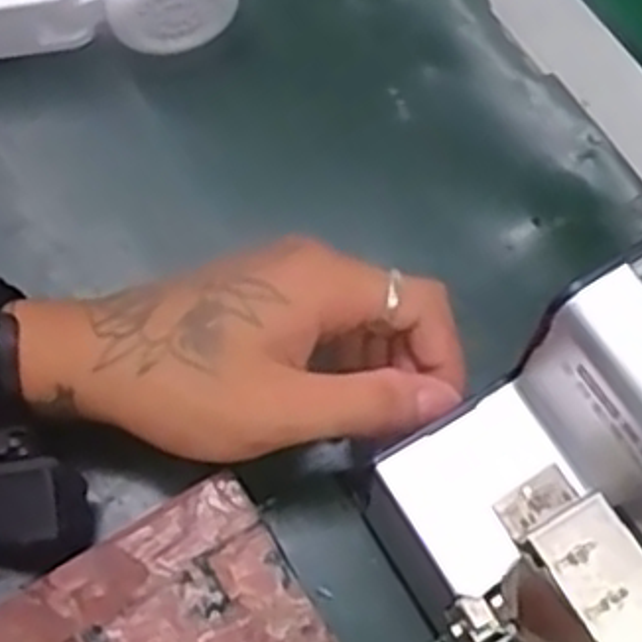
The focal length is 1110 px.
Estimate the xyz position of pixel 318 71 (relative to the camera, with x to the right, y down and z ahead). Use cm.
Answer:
(-0.1, -11.2, 49.2)

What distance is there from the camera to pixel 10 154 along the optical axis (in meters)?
0.471

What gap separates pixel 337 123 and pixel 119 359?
16.7 cm

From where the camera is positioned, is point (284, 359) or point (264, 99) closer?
point (284, 359)

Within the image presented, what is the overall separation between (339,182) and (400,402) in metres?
0.134

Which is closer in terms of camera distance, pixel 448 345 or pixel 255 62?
pixel 448 345

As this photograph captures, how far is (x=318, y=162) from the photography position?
1.575 ft

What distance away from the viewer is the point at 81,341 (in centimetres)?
38.0

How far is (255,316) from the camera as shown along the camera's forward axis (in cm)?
37.2

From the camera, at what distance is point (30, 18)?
461 mm

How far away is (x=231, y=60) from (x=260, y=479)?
19.1cm

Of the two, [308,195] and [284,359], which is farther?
[308,195]

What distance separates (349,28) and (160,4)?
0.297 ft

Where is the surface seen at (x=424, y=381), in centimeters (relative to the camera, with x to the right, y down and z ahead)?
(3.6, 2.0, 38.6)

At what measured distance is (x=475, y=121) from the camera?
48.1cm

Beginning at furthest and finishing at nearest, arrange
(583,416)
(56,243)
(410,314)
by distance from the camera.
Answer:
(56,243), (410,314), (583,416)

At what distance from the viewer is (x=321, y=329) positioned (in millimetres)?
382

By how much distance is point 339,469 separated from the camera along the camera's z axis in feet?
1.433

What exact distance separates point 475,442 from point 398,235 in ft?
0.450

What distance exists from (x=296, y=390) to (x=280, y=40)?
196 millimetres

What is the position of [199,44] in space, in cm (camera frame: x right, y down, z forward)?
(-5.4, -12.4, 48.8)

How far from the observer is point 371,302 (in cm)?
38.3

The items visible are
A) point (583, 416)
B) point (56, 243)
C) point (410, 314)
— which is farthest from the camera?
point (56, 243)
